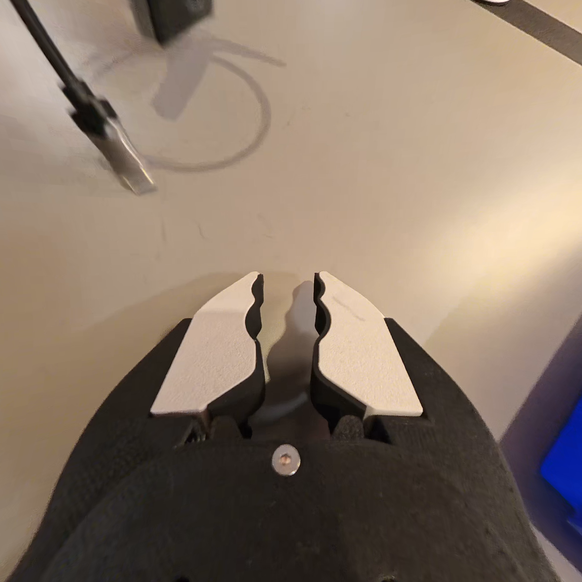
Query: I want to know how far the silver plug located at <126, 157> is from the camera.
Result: ~14.5 centimeters
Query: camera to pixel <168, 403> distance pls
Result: ~6.4 centimeters
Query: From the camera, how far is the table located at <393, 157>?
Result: ~19.4 centimeters
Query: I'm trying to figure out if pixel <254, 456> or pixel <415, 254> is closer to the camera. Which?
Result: pixel <254, 456>
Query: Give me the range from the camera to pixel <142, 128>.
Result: ~18.2 centimeters
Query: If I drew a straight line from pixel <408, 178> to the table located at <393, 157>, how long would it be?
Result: ~2.1 centimeters
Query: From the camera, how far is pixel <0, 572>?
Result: ~11.2 centimeters
